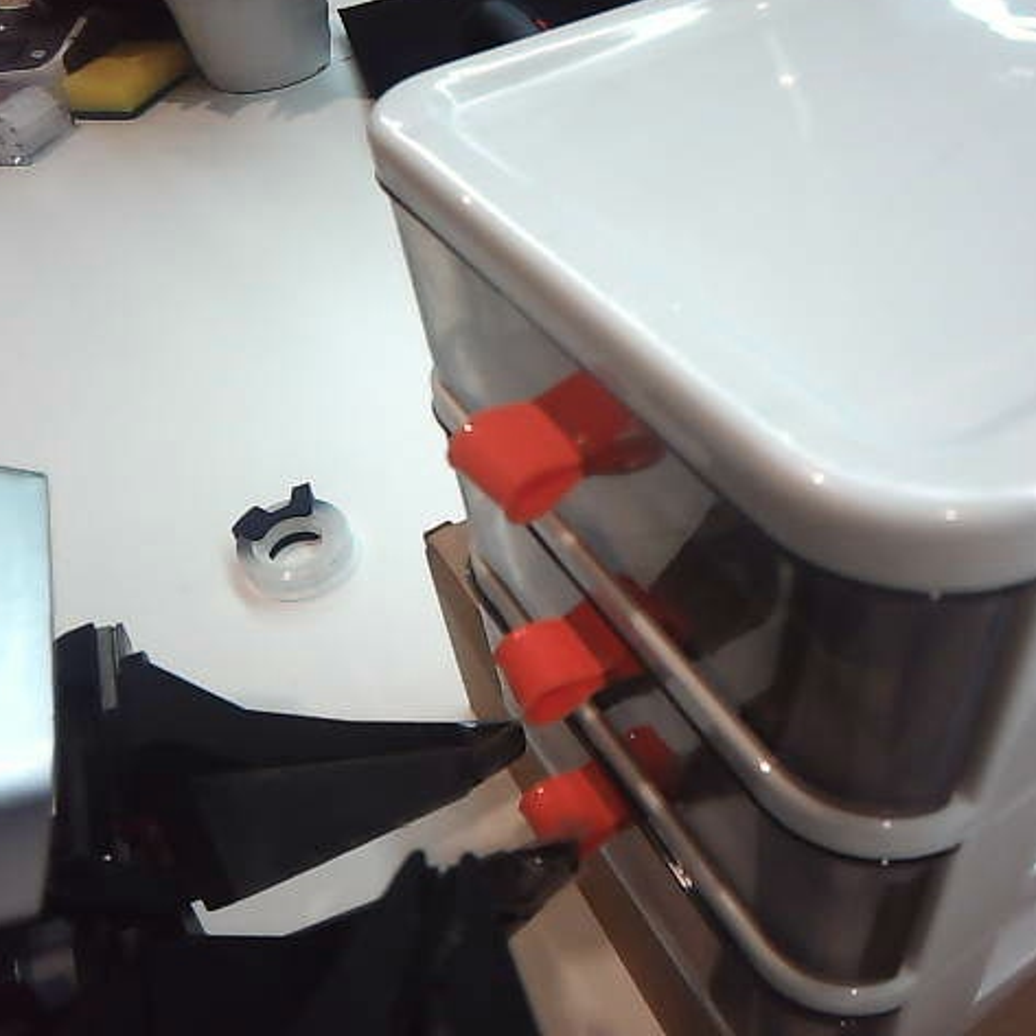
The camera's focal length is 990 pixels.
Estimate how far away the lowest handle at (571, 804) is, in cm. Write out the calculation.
Actual size ≈ 1.6 cm
Endpoints: (551, 775), (598, 844)
Size in the image = √((598 − 551)² + (844 − 775)²) = 83 px
Distance = focal length × actual size / size in the image = 990 × 1.6 / 83 = 19.1 cm
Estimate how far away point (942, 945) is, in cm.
14.3
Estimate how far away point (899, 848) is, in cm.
11.8
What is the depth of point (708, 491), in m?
0.107
